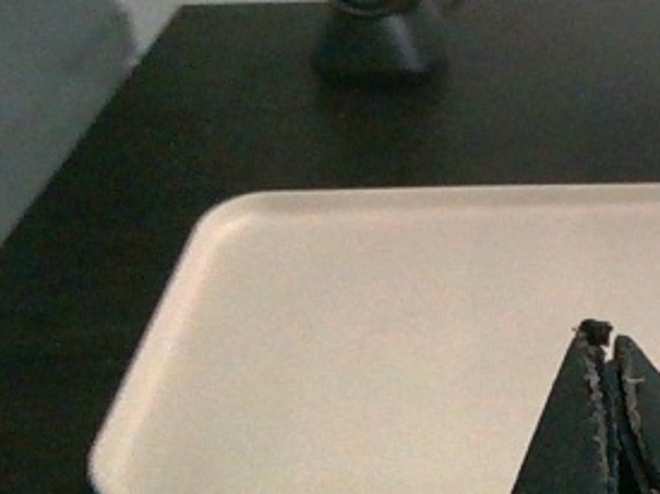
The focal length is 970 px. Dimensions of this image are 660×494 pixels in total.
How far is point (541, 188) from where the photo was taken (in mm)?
533

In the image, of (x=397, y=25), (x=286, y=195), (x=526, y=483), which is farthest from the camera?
(x=397, y=25)

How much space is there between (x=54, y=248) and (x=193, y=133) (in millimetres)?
130

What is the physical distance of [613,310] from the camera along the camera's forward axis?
45.5 cm

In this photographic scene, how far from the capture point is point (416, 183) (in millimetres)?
573

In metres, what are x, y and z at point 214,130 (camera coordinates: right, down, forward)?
(-0.074, -0.078, 0.655)

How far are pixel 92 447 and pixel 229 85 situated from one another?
33.4cm

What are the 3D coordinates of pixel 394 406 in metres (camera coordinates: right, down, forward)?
(0.029, 0.069, 0.429)

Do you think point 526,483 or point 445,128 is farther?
point 445,128

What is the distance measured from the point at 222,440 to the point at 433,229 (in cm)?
17.1

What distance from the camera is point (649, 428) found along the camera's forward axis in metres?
0.081

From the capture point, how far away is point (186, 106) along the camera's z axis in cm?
68.6

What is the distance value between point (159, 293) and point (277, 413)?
0.383 feet

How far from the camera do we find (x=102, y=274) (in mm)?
542

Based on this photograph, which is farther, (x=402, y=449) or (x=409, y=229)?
(x=409, y=229)

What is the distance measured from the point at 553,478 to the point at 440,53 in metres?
0.635

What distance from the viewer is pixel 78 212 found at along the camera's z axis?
1.962 feet

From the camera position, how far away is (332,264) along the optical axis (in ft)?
1.705

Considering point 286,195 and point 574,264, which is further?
point 286,195

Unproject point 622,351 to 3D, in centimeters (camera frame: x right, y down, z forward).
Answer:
(2.9, 1.0, 9.3)

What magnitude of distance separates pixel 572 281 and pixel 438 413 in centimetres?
10.7

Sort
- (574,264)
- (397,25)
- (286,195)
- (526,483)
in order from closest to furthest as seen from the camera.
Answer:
(526,483) < (574,264) < (286,195) < (397,25)

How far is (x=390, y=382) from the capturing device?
44.2 cm
